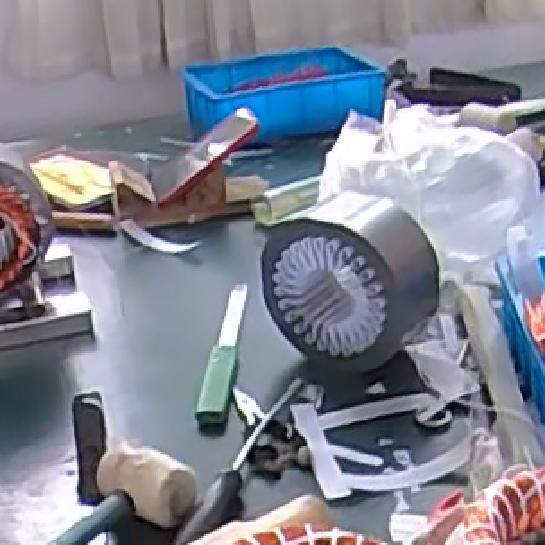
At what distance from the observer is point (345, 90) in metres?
1.655

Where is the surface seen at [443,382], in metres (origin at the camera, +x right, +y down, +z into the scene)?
(0.155, 0.099, 0.977)

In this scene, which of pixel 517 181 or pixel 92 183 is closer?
pixel 517 181

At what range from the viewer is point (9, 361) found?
3.515 ft

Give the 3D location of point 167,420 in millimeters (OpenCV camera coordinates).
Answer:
(-95, 133, 949)

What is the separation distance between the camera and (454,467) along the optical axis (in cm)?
86.0

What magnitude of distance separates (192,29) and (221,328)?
1.164 m

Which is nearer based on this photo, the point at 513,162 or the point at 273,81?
the point at 513,162

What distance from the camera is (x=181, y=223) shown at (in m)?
1.365

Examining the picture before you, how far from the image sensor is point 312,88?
1.635m

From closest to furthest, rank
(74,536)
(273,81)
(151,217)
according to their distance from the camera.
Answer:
(74,536) → (151,217) → (273,81)

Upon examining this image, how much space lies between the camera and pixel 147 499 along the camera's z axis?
79.6 centimetres

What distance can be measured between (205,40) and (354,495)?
1.445m

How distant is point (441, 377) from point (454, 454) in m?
0.123

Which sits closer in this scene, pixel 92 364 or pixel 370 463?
pixel 370 463

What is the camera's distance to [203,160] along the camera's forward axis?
4.661ft

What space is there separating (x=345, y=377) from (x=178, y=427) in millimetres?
164

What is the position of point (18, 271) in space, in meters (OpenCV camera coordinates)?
(-0.266, 0.000, 1.082)

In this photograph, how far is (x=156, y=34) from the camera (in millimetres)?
2043

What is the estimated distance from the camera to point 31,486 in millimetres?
864

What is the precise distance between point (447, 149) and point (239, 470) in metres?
0.416

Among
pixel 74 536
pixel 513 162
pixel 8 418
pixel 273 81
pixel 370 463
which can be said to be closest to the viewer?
pixel 74 536

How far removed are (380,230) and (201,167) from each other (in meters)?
0.480
